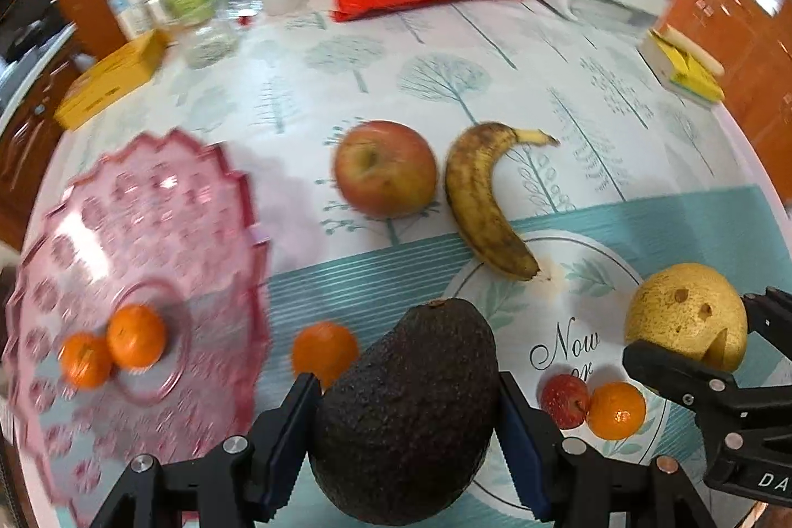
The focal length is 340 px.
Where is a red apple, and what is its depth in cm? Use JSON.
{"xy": [385, 168], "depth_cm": 18.8}
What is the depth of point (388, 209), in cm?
20.3
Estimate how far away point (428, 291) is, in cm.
22.0
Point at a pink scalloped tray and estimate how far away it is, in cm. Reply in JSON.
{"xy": [159, 227], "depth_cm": 20.8}
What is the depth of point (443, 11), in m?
0.331
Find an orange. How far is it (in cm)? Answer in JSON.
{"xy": [616, 411], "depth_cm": 16.5}
